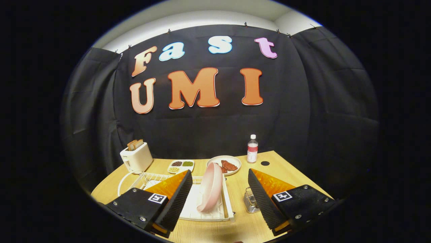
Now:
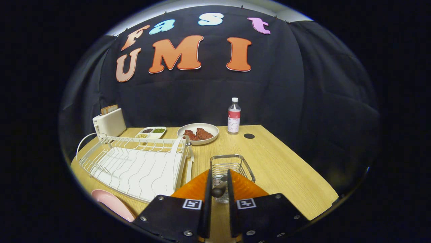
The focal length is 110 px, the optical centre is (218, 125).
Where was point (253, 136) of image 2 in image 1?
[268, 163]
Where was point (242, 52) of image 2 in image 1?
[254, 84]
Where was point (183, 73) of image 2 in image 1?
[202, 109]
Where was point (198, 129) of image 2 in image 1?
[222, 161]
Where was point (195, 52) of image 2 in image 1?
[212, 88]
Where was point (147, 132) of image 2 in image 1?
[177, 165]
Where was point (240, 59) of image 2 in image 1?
[253, 92]
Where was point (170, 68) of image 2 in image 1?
[190, 105]
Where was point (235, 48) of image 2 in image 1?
[248, 80]
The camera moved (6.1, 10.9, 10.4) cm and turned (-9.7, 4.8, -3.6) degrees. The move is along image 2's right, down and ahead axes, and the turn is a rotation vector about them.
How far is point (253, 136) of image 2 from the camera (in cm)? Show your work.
Same point in image 1: (268, 163)
Lens distortion: too large to triangulate
Depth ≈ 50.1 cm
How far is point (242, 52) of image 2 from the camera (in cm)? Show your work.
Same point in image 1: (254, 84)
Lens distortion: too large to triangulate
Depth ≈ 51.8 cm
